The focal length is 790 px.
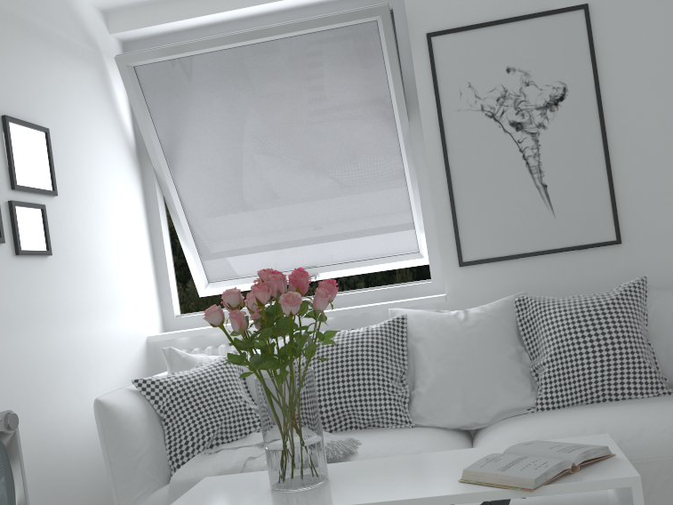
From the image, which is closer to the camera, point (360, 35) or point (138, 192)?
point (360, 35)

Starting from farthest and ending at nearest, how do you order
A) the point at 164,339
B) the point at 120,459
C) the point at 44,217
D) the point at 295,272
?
the point at 164,339, the point at 44,217, the point at 120,459, the point at 295,272

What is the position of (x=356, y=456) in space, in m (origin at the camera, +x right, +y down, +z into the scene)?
(0.07, 0.70, 2.69)

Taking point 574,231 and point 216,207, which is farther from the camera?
point 216,207

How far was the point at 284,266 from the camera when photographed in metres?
4.25

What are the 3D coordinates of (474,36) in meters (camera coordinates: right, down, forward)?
(0.62, -0.98, 3.58)

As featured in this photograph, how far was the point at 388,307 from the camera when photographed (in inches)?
140

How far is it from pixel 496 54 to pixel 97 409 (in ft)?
7.41

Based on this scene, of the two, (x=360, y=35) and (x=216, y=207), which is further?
(x=216, y=207)

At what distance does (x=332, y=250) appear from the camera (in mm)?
4176

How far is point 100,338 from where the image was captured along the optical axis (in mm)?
3315

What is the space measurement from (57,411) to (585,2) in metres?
2.78

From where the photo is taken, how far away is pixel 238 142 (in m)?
3.93

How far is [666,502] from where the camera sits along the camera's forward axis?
2.40 m

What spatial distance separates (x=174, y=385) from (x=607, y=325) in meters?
1.66

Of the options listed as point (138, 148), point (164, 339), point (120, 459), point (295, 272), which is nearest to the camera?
point (295, 272)

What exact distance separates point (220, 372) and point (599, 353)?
1464 millimetres

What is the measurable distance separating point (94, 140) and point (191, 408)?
134cm

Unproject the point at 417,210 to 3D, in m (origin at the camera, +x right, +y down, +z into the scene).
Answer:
(0.41, -0.21, 3.99)

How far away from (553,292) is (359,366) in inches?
39.3

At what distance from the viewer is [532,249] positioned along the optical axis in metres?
3.52

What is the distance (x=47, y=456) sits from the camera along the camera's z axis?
9.20 ft

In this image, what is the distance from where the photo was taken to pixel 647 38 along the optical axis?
11.3ft
